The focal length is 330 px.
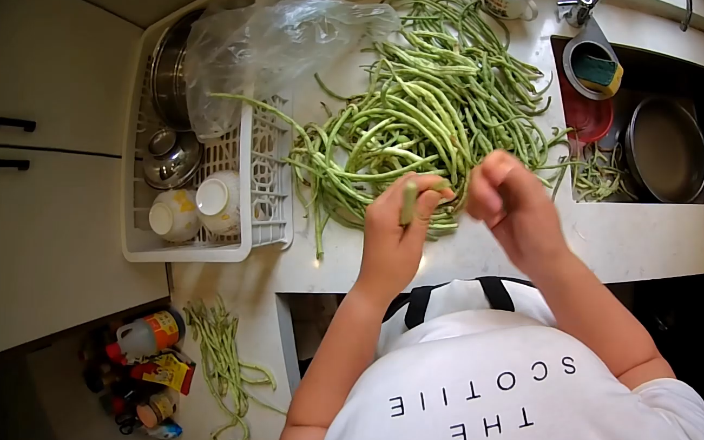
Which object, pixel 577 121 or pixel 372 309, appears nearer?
pixel 372 309

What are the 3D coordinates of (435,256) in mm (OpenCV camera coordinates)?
(141, 62, 550)

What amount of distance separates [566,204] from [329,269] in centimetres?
43.6

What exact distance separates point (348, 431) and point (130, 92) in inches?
28.76

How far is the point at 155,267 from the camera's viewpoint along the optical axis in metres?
0.645

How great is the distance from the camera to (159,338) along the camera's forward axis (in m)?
0.630

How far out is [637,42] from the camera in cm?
40.4

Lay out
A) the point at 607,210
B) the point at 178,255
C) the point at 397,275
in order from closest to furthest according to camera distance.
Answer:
1. the point at 397,275
2. the point at 607,210
3. the point at 178,255

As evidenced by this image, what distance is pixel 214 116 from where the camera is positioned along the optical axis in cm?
47.3

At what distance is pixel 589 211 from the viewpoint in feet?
1.501

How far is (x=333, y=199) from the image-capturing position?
0.586 metres

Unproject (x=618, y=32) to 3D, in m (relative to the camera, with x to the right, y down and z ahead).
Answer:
(0.505, -0.398, 0.420)

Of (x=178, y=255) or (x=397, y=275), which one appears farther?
(x=178, y=255)

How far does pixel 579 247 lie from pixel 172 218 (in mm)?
738

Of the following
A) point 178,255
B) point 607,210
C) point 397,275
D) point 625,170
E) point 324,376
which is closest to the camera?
point 397,275

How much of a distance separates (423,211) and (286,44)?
1.006 ft

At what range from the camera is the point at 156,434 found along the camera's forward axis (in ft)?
2.211

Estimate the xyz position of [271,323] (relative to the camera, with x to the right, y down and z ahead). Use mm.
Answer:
(-169, 205, 638)

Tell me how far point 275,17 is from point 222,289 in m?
0.535

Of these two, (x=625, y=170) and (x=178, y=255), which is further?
(x=625, y=170)

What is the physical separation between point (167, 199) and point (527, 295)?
2.115ft

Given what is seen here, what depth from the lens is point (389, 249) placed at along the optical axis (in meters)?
0.297

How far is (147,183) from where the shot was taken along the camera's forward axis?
0.600m
